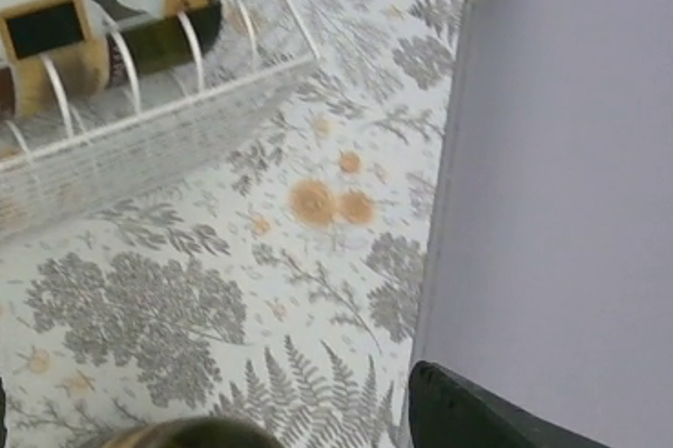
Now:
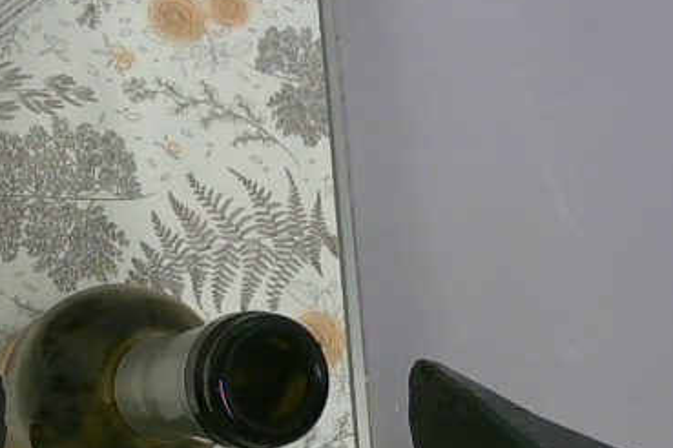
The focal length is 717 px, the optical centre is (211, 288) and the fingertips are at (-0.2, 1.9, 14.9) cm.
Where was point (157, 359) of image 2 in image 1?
out of view
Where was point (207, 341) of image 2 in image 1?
out of view
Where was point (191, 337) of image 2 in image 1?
out of view
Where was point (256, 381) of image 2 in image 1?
out of view
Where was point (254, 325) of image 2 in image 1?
out of view
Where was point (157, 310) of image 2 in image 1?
[263, 446]
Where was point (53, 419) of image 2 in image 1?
out of view
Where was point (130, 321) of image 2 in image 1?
out of view
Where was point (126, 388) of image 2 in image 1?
out of view
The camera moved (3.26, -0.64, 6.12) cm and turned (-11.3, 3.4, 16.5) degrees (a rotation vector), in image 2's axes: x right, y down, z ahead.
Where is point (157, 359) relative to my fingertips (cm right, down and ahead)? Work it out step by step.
Match in image 1: out of view, so can't triangulate
Depth by eye ~ 17.1 cm
Right of the camera = (x - centre x) * depth / focal length = (157 - 211) * 17.1 / 717 = -1.3 cm
Down from the camera = (y - centre y) * depth / focal length = (359 - 288) * 17.1 / 717 = 1.7 cm
Offset = (right, down, depth) - fingertips = (-1.3, 1.7, 17.1) - (-0.2, 1.9, 14.9) = (-1.1, -0.2, 2.2) cm
Would closing now pinch that exact spot? no
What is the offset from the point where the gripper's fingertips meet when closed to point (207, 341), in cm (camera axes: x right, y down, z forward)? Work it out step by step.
Match in image 1: out of view, so can't triangulate
Depth by eye ~ 14.6 cm
Right of the camera = (x - centre x) * depth / focal length = (207 - 211) * 14.6 / 717 = -0.1 cm
Down from the camera = (y - centre y) * depth / focal length = (341 - 288) * 14.6 / 717 = 1.1 cm
Offset = (right, down, depth) - fingertips = (-0.1, 1.1, 14.6) - (-0.2, 1.9, 14.9) = (0.1, -0.8, -0.3) cm
Would closing now pinch that exact spot? yes
